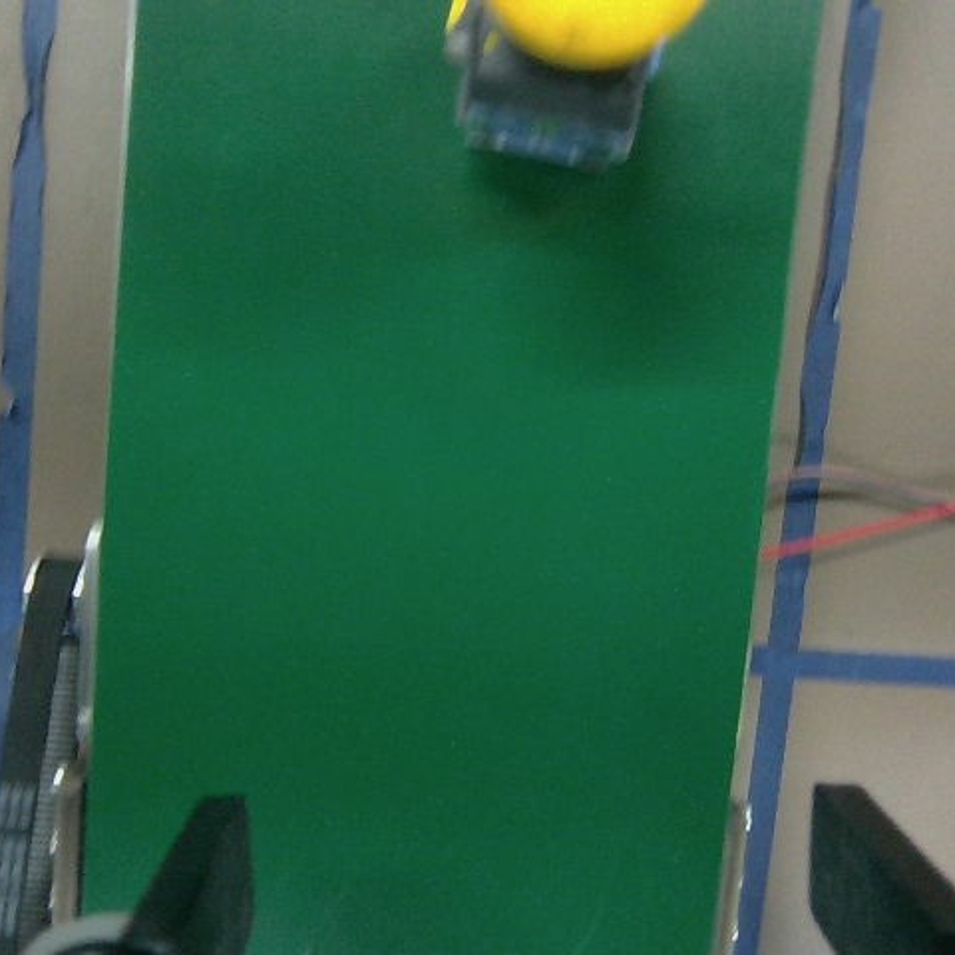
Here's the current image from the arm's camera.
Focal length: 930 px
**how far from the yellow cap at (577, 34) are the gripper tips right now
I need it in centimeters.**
12.8 centimeters

